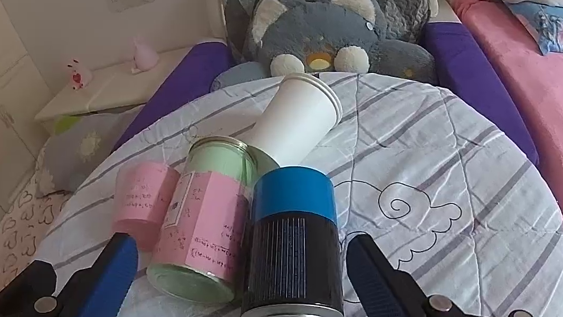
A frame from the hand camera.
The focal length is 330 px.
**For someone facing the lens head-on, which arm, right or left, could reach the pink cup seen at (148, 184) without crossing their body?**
right

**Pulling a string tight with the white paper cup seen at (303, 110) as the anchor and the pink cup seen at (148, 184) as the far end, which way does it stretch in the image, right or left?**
left

